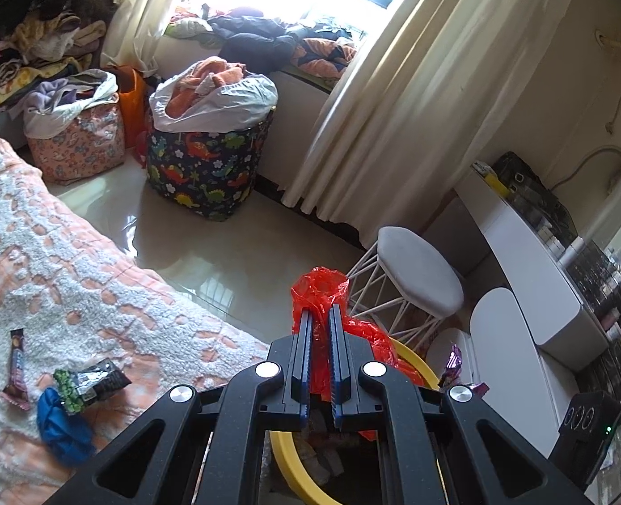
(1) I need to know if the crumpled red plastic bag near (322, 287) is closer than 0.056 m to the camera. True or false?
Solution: false
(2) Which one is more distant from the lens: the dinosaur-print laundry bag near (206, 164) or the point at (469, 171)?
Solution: the point at (469, 171)
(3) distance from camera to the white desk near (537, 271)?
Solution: about 0.514 m
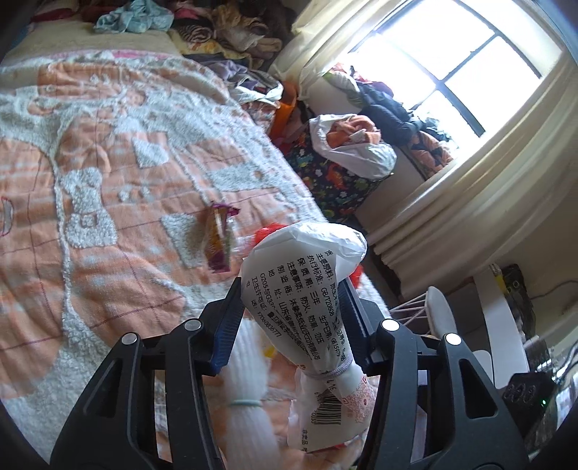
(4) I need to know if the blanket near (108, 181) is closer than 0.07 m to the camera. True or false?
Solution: false
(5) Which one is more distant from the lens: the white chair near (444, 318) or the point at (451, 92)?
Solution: the point at (451, 92)
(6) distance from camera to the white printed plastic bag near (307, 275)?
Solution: about 0.096 m
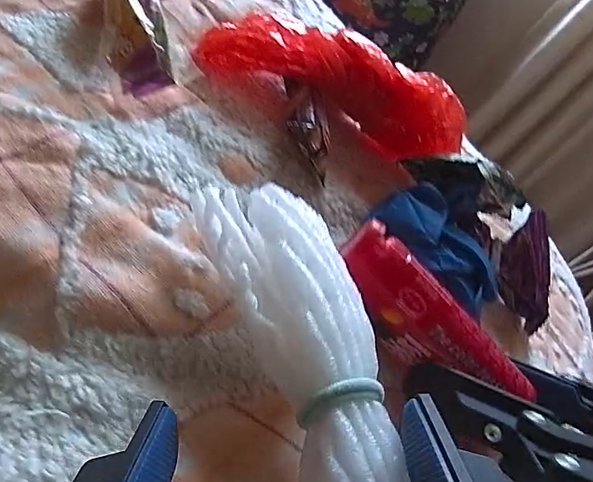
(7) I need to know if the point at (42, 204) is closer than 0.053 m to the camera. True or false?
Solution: false
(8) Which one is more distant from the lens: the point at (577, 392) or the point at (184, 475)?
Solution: the point at (577, 392)
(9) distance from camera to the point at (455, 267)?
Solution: about 0.203 m
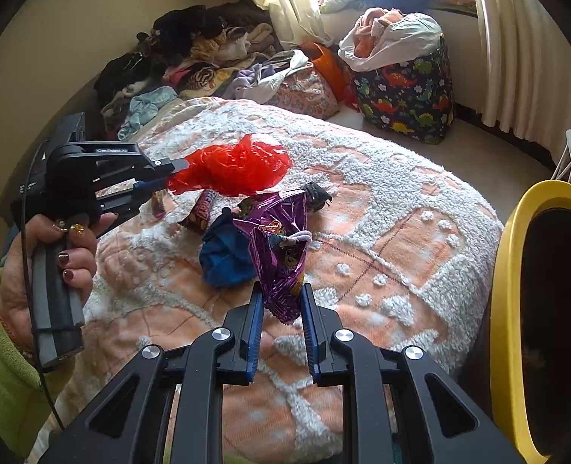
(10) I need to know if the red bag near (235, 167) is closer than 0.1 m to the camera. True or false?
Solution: false
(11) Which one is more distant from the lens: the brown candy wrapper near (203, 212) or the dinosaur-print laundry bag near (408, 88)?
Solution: the dinosaur-print laundry bag
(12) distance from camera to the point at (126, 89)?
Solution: about 1.038 m
